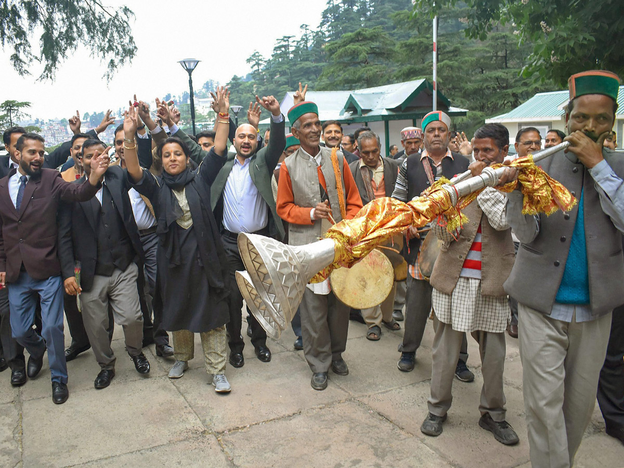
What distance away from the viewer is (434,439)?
358cm

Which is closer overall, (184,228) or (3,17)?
(184,228)

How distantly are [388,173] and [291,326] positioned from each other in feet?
6.68

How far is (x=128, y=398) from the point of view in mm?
4355

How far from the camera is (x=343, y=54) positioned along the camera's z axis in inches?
1320

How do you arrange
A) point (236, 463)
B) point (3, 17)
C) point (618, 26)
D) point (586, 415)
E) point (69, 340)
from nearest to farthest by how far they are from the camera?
1. point (586, 415)
2. point (236, 463)
3. point (618, 26)
4. point (69, 340)
5. point (3, 17)

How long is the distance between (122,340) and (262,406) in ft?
7.86

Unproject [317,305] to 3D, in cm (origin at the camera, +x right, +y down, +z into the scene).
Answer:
(5, 61, 452)

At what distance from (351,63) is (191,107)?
2241cm

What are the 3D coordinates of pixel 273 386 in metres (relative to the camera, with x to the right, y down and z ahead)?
(-0.33, 1.30, 4.52)

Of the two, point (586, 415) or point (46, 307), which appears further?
point (46, 307)

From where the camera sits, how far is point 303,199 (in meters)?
4.54

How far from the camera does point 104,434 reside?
3.76 meters

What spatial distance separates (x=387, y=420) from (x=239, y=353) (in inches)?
68.3

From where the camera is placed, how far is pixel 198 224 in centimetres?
447

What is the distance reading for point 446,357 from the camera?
3.63 m

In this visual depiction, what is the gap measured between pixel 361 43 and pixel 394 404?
32.8m

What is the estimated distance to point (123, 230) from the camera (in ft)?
15.8

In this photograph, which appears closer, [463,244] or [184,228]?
[463,244]

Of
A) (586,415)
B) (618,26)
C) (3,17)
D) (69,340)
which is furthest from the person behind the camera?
(3,17)

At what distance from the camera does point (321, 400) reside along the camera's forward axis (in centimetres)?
423

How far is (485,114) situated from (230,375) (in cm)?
2807

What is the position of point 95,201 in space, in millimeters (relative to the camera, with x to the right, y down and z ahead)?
(-1936, -291, 4734)
